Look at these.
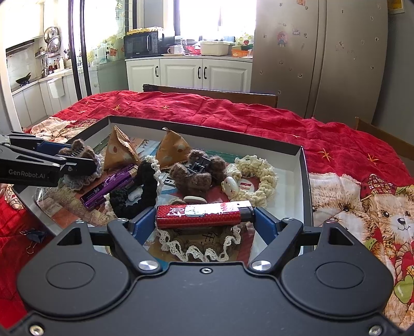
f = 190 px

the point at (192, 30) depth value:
179.2 cm
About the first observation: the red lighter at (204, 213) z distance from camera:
13.8 cm
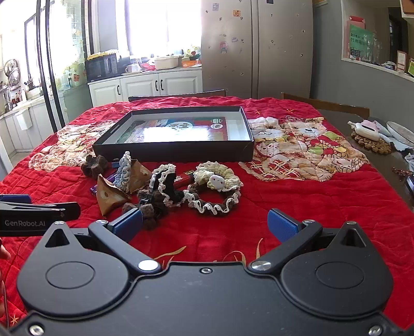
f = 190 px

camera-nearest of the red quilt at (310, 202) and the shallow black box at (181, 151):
The red quilt
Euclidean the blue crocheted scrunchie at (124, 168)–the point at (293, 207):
24.8 cm
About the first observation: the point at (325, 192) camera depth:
20.6 cm
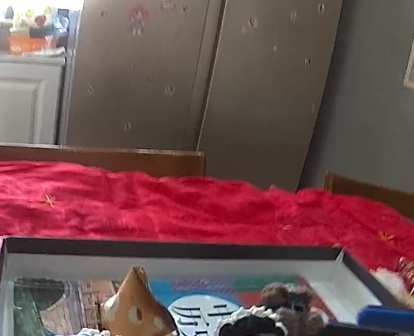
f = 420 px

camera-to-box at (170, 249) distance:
33.7 cm
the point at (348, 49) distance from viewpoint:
154.2 cm
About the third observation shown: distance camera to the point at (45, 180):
46.8 cm
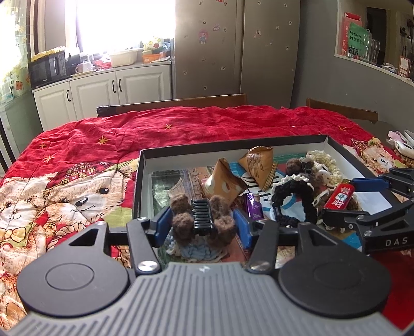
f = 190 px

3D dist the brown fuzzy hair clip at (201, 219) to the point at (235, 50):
126.5 cm
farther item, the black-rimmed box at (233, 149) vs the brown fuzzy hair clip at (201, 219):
The black-rimmed box
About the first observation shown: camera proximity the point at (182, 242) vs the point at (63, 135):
The point at (182, 242)
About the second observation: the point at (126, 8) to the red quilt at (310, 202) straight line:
276.3 cm
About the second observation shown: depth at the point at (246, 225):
22.5 cm
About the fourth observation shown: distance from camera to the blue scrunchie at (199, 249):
15.3 cm
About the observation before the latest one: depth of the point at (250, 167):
155.9 cm
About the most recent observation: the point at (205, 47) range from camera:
106.2 cm
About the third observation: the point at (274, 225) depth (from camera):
52.3 cm
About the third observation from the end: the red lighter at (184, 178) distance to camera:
30.1 cm
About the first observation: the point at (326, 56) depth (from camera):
87.0 cm
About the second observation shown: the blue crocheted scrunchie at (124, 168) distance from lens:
26.4 cm
